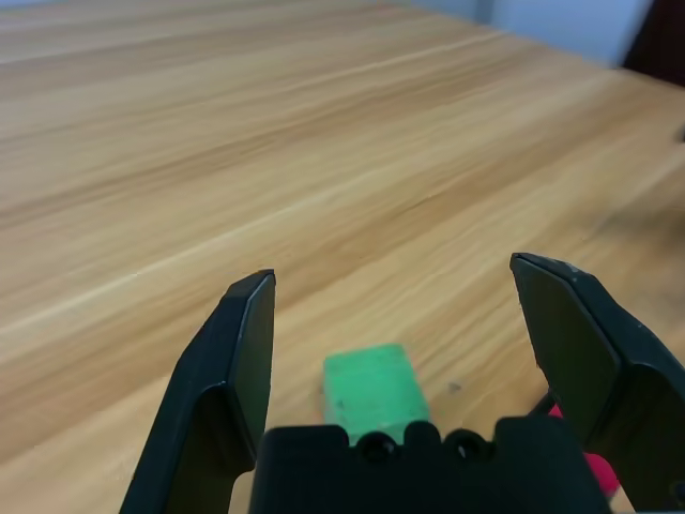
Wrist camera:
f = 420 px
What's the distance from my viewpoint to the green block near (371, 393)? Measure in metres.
Around 0.187 m.
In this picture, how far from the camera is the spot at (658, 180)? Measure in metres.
Depth: 0.383 m.
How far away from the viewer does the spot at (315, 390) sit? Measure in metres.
I'd estimate 0.227 m.
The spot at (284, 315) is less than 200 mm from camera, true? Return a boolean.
False
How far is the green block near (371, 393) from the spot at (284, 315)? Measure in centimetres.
Around 9.4 cm, point to point.
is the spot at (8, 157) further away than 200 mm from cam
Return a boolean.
True
